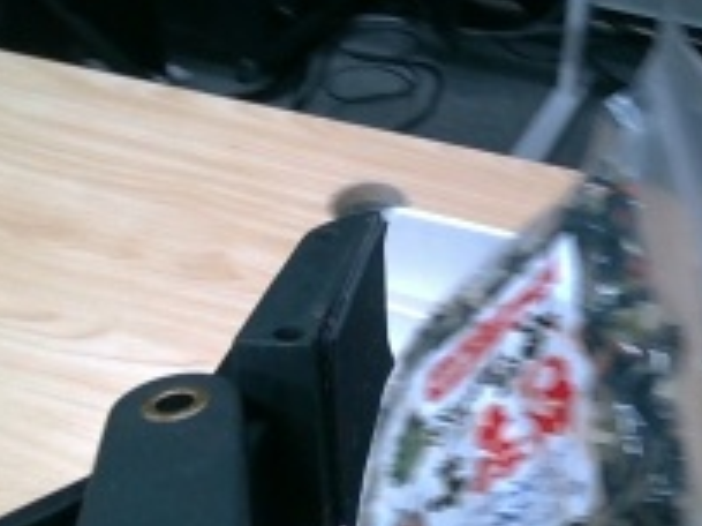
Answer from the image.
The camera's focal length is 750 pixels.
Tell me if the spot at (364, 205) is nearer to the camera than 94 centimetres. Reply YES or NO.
YES
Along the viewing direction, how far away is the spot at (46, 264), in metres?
0.483 metres
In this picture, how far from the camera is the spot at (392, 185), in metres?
0.513 metres
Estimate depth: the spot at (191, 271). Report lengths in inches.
18.4 inches
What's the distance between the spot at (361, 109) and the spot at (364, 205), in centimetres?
125.6 centimetres
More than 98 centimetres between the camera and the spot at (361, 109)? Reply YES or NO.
YES
